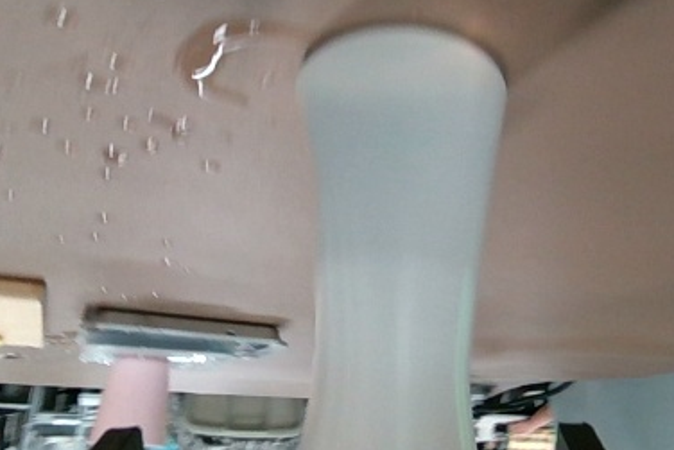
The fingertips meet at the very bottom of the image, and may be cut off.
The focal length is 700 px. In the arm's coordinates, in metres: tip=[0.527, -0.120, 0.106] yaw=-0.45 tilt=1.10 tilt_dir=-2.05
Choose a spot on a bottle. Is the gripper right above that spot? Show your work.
Bottle: pixel (389, 337)
Spot straight below the gripper: (378, 14)
Gap right in the image ~ 0.007 m
Gap up in the image ~ -0.013 m
Image right, in the arm's axes = (cos(yaw), sin(yaw)) = (cos(-0.45), sin(-0.45)) = (0.900, -0.435)
Image up, in the arm's axes = (-sin(yaw), cos(yaw)) = (0.435, 0.900)
Move = gap right * image right + gap up * image up = 0.007 * (0.900, -0.435) + (-0.013) * (0.435, 0.900) = (0.001, -0.015) m
New position = tip + move = (0.527, -0.120) + (0.001, -0.015) = (0.528, -0.135) m
Distance to move = sqrt(0.001**2 + (-0.015)**2) = 0.015 m
Lined up (within 0.02 m)? 0.015 < 0.02, so yes
